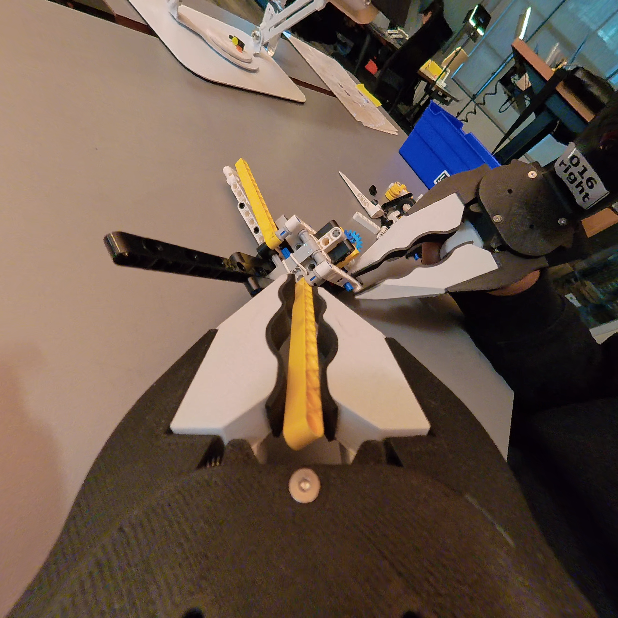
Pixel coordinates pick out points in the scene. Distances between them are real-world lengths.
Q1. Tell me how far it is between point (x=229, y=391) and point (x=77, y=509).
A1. 1.4 in.

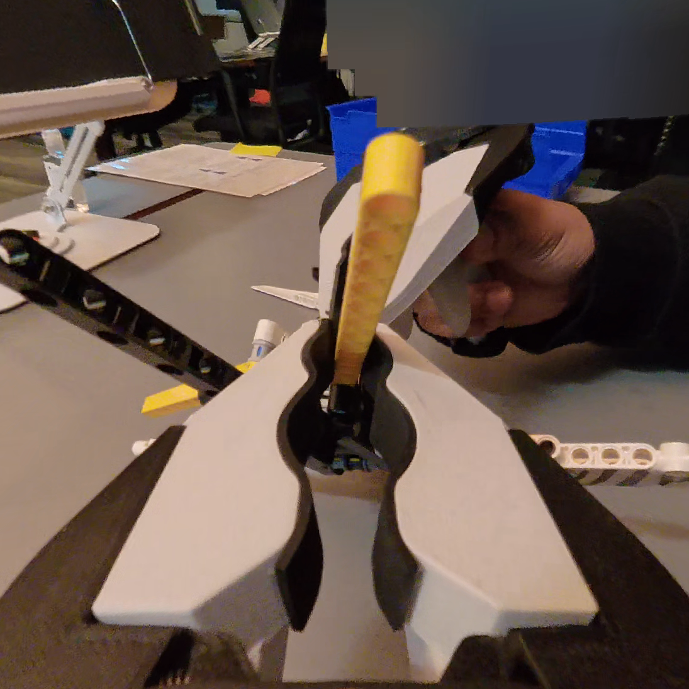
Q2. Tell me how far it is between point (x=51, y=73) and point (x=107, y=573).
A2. 17.9 in.

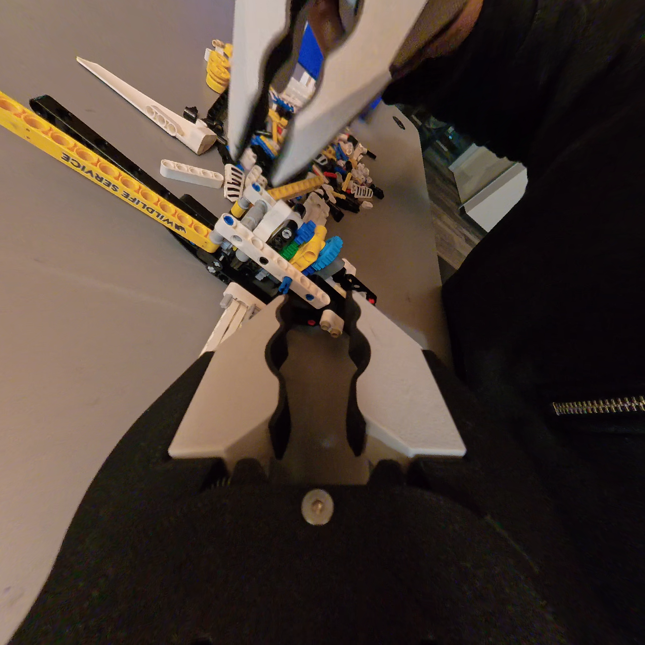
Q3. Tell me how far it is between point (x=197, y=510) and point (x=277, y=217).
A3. 4.9 in.

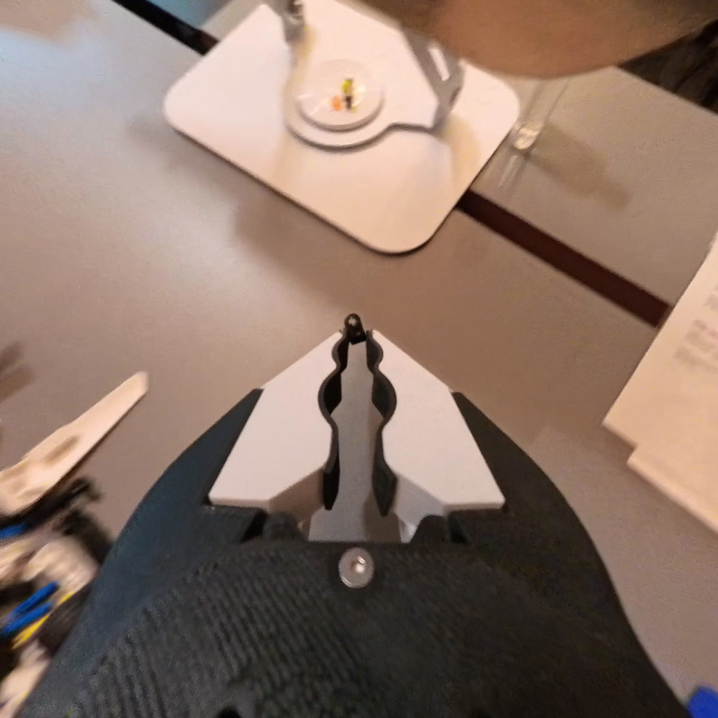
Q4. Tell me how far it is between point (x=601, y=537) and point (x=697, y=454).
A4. 2.8 in.

